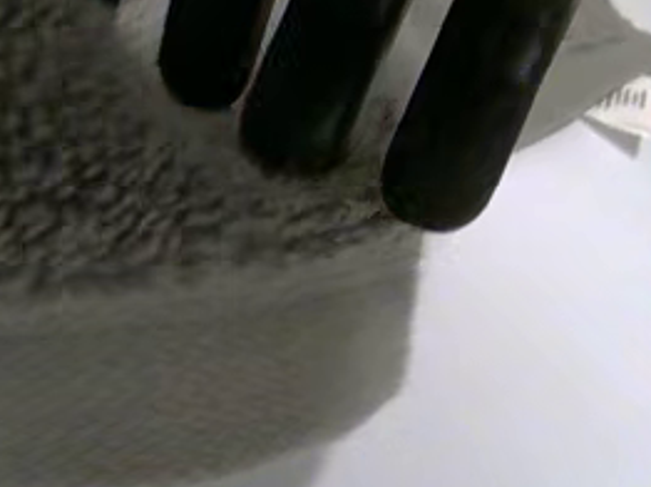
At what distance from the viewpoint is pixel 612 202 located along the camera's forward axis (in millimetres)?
412

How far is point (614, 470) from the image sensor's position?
31.8 centimetres

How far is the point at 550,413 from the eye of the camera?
318 millimetres

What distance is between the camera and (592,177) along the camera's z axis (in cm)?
41.6

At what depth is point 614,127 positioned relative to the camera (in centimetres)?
44.9

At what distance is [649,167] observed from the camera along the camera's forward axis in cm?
44.1

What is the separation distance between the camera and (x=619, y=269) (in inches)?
15.18

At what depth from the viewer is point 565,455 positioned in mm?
311
